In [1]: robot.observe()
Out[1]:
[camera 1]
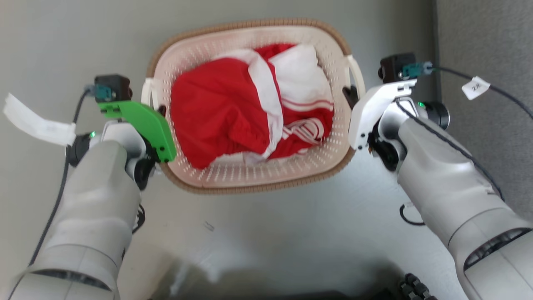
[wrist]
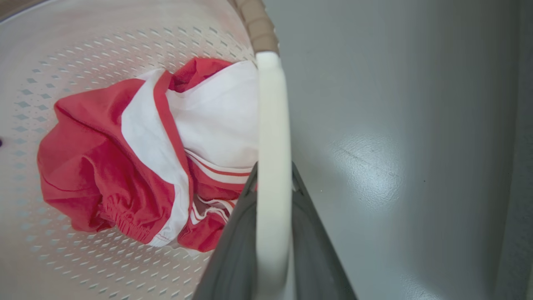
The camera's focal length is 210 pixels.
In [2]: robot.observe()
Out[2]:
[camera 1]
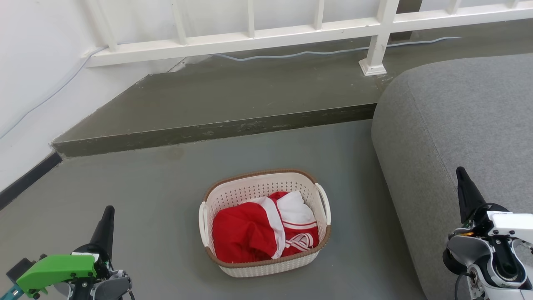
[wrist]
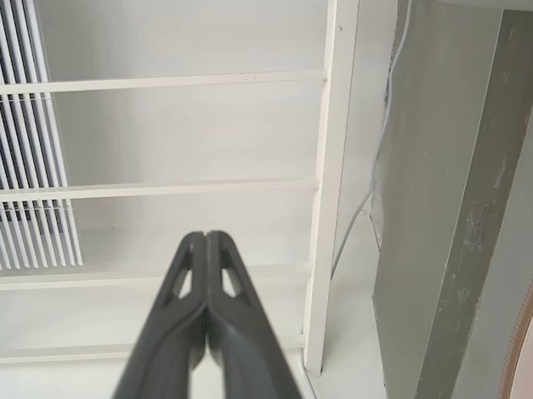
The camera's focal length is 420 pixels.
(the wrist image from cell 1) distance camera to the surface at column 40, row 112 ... 7.1 inches
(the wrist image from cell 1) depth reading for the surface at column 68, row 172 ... 6.6 inches
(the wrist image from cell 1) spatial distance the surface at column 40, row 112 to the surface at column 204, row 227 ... 7.5 inches
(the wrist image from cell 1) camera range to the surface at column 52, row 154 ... 6.9 inches
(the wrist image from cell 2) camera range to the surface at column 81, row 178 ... 38.1 inches
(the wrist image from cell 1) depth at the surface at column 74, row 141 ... 7.0 inches
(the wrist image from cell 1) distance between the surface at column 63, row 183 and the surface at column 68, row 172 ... 0.5 inches
